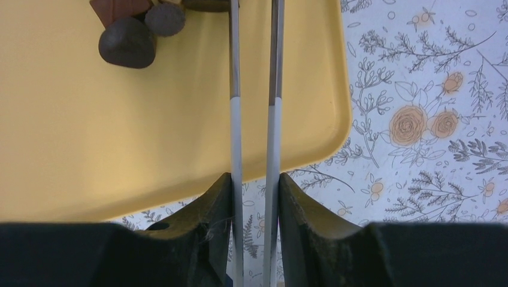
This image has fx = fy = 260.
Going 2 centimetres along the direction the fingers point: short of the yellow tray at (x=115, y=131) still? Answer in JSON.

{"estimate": true}

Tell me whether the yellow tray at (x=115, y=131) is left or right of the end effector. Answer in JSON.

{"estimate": "left"}

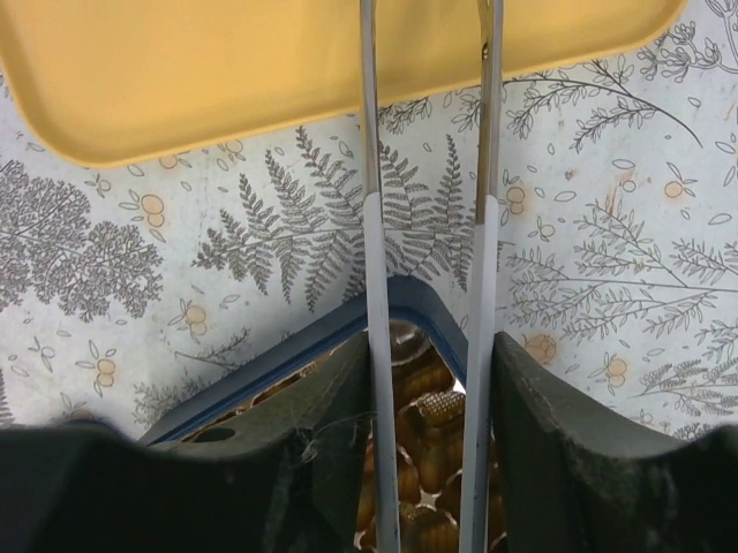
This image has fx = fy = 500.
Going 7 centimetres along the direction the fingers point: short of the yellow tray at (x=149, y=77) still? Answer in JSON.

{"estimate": true}

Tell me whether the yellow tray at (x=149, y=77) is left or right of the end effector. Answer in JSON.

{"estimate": "left"}

